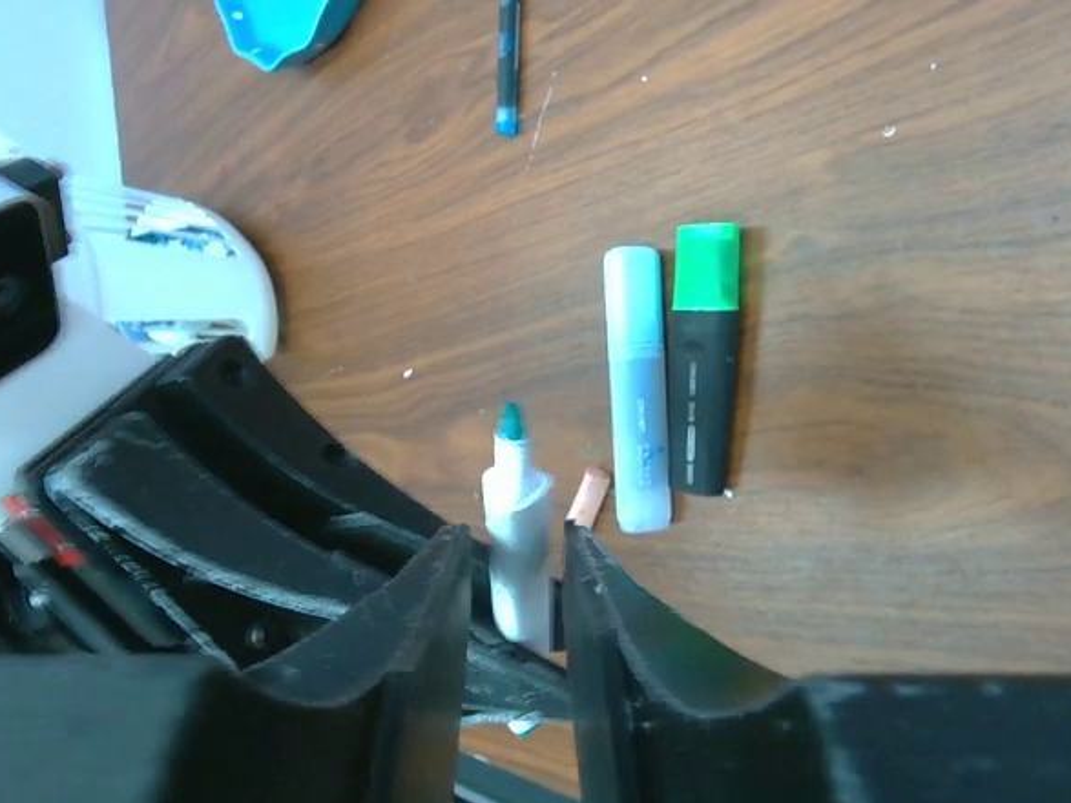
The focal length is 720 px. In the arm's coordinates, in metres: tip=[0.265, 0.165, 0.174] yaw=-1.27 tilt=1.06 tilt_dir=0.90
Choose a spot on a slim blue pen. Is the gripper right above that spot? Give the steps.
Slim blue pen: at (511, 31)
Going straight down, the gripper lands at: (828, 476)
Offset right in the image ~ -0.147 m
Offset up in the image ~ 0.201 m
Image right, in the arm's axes = (cos(yaw), sin(yaw)) = (cos(-1.27), sin(-1.27)) = (0.296, -0.955)
Image up, in the arm's axes = (-sin(yaw), cos(yaw)) = (0.955, 0.296)
Move = offset right * image right + offset up * image up = -0.147 * (0.296, -0.955) + 0.201 * (0.955, 0.296) = (0.148, 0.200) m
Goal = tip + move = (0.265, 0.165) + (0.148, 0.200) = (0.413, 0.365) m
Length of the move = sqrt(0.148**2 + 0.200**2) = 0.249 m
Lined up (within 0.02 m)? 0.249 >= 0.02, so no
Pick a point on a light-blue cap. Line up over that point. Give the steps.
Light-blue cap: at (634, 274)
Going straight down, the gripper lands at: (828, 476)
Offset right in the image ~ -0.071 m
Offset up in the image ~ 0.078 m
Image right, in the arm's axes = (cos(yaw), sin(yaw)) = (cos(-1.27), sin(-1.27)) = (0.296, -0.955)
Image up, in the arm's axes = (-sin(yaw), cos(yaw)) = (0.955, 0.296)
Move = offset right * image right + offset up * image up = -0.071 * (0.296, -0.955) + 0.078 * (0.955, 0.296) = (0.053, 0.091) m
Goal = tip + move = (0.265, 0.165) + (0.053, 0.091) = (0.318, 0.256) m
Length of the move = sqrt(0.053**2 + 0.091**2) = 0.105 m
Lined up before the move (within 0.02 m)? 0.105 >= 0.02, so no
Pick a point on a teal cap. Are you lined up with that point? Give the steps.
Teal cap: at (707, 247)
Going straight down, the gripper lands at: (828, 476)
Offset right in the image ~ -0.039 m
Offset up in the image ~ 0.084 m
Image right, in the arm's axes = (cos(yaw), sin(yaw)) = (cos(-1.27), sin(-1.27)) = (0.296, -0.955)
Image up, in the arm's axes = (-sin(yaw), cos(yaw)) = (0.955, 0.296)
Move = offset right * image right + offset up * image up = -0.039 * (0.296, -0.955) + 0.084 * (0.955, 0.296) = (0.069, 0.062) m
Goal = tip + move = (0.265, 0.165) + (0.069, 0.062) = (0.334, 0.227) m
Length of the move = sqrt(0.069**2 + 0.062**2) = 0.093 m
Lined up (within 0.02 m)? 0.093 >= 0.02, so no
